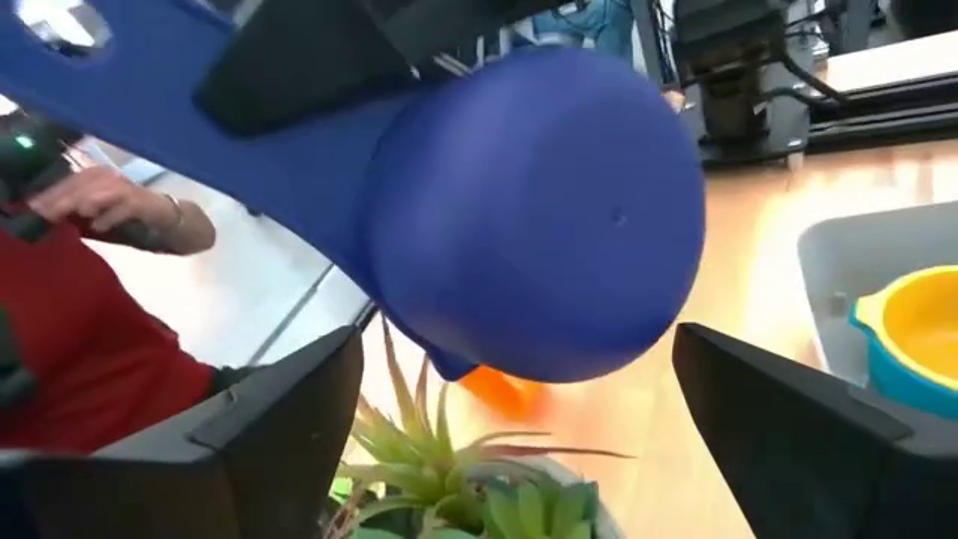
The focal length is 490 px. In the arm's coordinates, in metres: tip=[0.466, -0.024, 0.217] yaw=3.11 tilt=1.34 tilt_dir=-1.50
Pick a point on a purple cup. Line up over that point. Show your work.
Purple cup: at (523, 210)
Where the gripper would land: (522, 351)
Gap right in the picture ≈ 0.013 m
Gap up in the picture ≈ -0.003 m
Picture right, in the arm's axes = (cos(yaw), sin(yaw)) = (cos(3.11), sin(3.11)) = (-1.000, 0.032)
Picture up, in the arm's axes = (-sin(yaw), cos(yaw)) = (-0.032, -1.000)
Move = gap right × picture right + gap up × picture up = 0.013 × (-1.000, 0.032) + (-0.003) × (-0.032, -1.000) = (-0.013, 0.003) m
Goal = tip + move = (0.466, -0.024) + (-0.013, 0.003) = (0.453, -0.021) m
Length of the move = √((-0.013)² + 0.003²) = 0.013 m
Lined up already (within 0.02 m)? 0.013 < 0.02, so yes
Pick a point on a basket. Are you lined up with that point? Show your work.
Basket: at (867, 277)
Where the gripper would land: (522, 351)
Gap right in the picture ≈ 0.171 m
Gap up in the picture ≈ 0.157 m
Picture right, in the arm's axes = (cos(yaw), sin(yaw)) = (cos(3.11), sin(3.11)) = (-1.000, 0.032)
Picture up, in the arm's axes = (-sin(yaw), cos(yaw)) = (-0.032, -1.000)
Move = gap right × picture right + gap up × picture up = 0.171 × (-1.000, 0.032) + 0.157 × (-0.032, -1.000) = (-0.176, -0.152) m
Goal = tip + move = (0.466, -0.024) + (-0.176, -0.152) = (0.290, -0.176) m
Length of the move = √((-0.176)² + (-0.152)²) = 0.233 m
Lined up (within 0.02 m)? 0.233 ≥ 0.02, so no
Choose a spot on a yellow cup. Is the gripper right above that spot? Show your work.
Yellow cup: at (915, 324)
Where the gripper would land: (522, 351)
Gap right in the picture ≈ 0.172 m
Gap up in the picture ≈ 0.121 m
Picture right, in the arm's axes = (cos(yaw), sin(yaw)) = (cos(3.11), sin(3.11)) = (-1.000, 0.032)
Picture up, in the arm's axes = (-sin(yaw), cos(yaw)) = (-0.032, -1.000)
Move = gap right × picture right + gap up × picture up = 0.172 × (-1.000, 0.032) + 0.121 × (-0.032, -1.000) = (-0.176, -0.115) m
Goal = tip + move = (0.466, -0.024) + (-0.176, -0.115) = (0.290, -0.139) m
Length of the move = √((-0.176)² + (-0.115)²) = 0.210 m
Lined up (within 0.02 m)? 0.210 ≥ 0.02, so no
